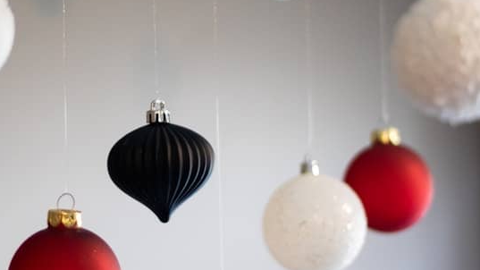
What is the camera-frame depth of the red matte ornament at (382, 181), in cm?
261.5
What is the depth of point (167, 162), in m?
2.039
